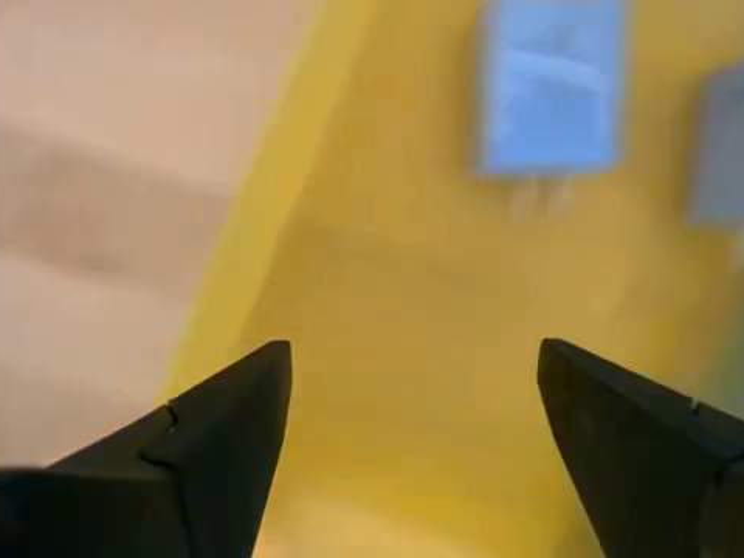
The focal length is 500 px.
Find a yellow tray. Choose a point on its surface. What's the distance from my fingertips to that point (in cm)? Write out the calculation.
Where the fingertips would meet: pixel (425, 364), depth ≈ 10.9 cm
Yellow tray: pixel (378, 265), depth ≈ 19.9 cm
Forward = object depth − fingertip depth = 19.9 − 10.9 = 9.0 cm
Right of the fingertips ≈ -1.0 cm
Down from the fingertips ≈ -2.4 cm
Straight-line distance = √(forward² + right² + down²) = √(9.0² + (-1.0)² + (-2.4)²) = 9.4 cm
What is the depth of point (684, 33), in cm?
18.4
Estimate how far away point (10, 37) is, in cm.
18.0
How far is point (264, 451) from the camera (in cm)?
8.7
